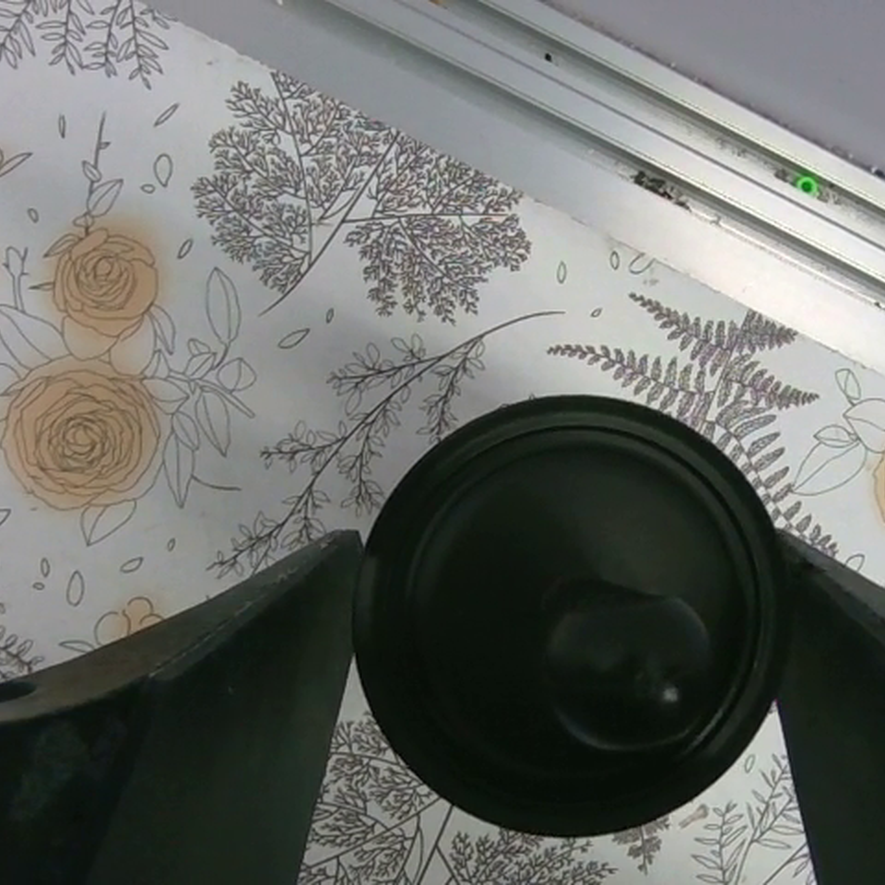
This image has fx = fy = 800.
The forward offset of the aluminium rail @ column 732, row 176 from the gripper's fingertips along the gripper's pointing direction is 151 mm.
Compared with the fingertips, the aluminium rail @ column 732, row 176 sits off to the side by 56 mm to the right.
